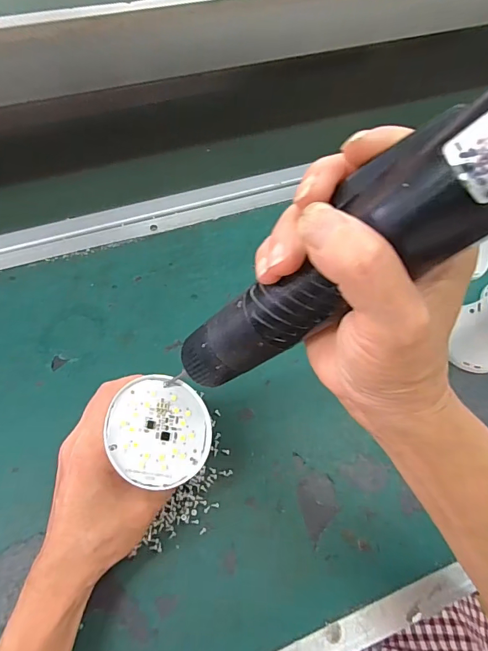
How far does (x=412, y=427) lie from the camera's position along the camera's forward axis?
0.176 m

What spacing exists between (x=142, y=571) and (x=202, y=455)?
4.20 inches

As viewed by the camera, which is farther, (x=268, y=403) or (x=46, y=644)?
(x=268, y=403)

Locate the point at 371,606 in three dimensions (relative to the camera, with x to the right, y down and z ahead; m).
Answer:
(0.086, 0.189, 0.307)

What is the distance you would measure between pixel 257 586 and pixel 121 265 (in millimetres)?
296

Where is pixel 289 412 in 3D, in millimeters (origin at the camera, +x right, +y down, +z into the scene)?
(37, 72, 362)

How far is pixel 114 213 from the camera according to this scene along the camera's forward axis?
1.437 ft

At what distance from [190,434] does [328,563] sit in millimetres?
147

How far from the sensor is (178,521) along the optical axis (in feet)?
1.044

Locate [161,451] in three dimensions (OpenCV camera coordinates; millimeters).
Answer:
(-50, 74, 255)

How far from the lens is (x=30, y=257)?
412mm

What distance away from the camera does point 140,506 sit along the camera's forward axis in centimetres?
25.9

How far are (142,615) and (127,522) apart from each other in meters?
0.087

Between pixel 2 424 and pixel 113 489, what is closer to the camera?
pixel 113 489

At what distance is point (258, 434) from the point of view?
1.164 feet

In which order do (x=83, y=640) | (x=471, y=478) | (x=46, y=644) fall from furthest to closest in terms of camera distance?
(x=83, y=640) > (x=46, y=644) > (x=471, y=478)

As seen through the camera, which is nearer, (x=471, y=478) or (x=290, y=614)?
(x=471, y=478)

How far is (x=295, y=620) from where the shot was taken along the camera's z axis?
29.9cm

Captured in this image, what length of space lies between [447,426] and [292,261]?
93mm

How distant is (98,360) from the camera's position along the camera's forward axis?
37.3cm

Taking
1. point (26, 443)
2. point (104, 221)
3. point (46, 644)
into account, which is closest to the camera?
point (46, 644)

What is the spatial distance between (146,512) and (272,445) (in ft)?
0.405

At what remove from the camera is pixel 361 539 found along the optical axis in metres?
0.326
